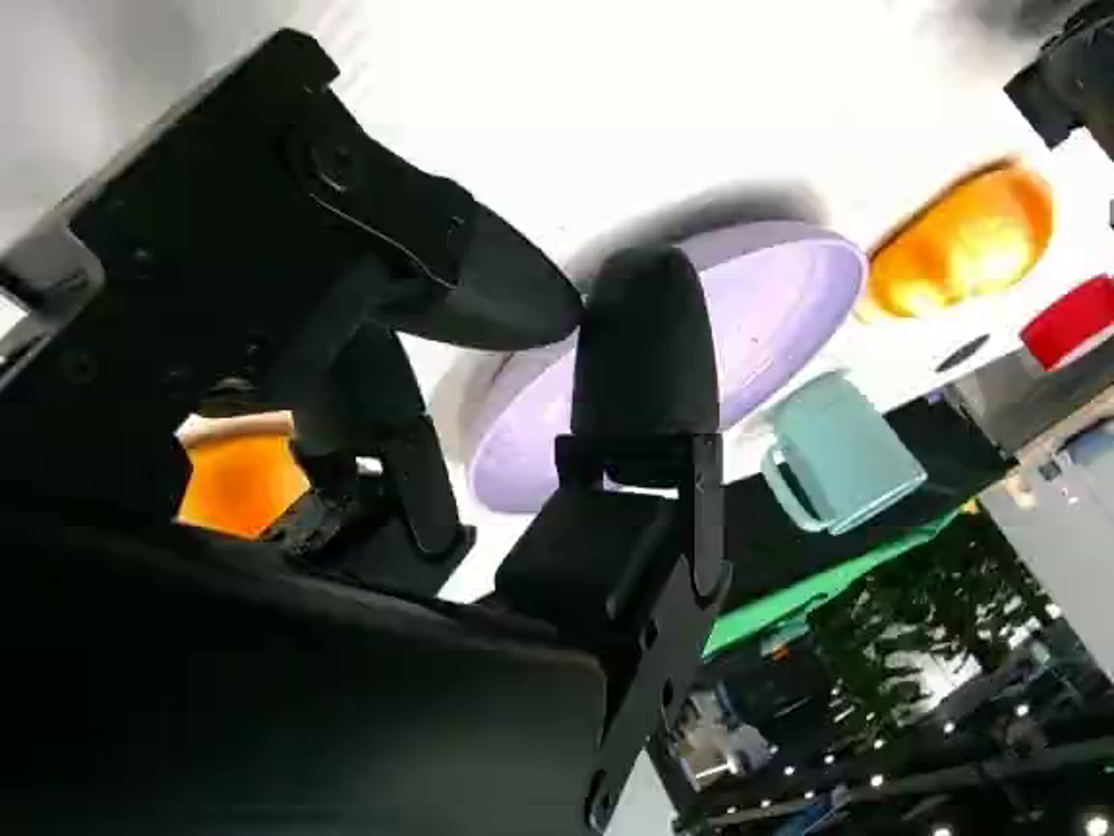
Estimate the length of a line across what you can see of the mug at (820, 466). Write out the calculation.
Actual span ≈ 9.3 cm
Opposite edges: (777, 501), (882, 418)
Apparent span = sqrt((882 - 777)^2 + (501 - 418)^2) = 134 px
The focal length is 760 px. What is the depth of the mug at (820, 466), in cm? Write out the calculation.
Depth = focal length * actual span / apparent span = 760 * 9.3 / 134 = 52.7 cm
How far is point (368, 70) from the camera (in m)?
0.155
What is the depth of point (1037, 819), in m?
3.884
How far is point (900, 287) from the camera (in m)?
0.372
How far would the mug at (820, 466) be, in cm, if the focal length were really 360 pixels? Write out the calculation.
Depth = focal length * actual span / apparent span = 360 * 9.3 / 134 = 25.0 cm
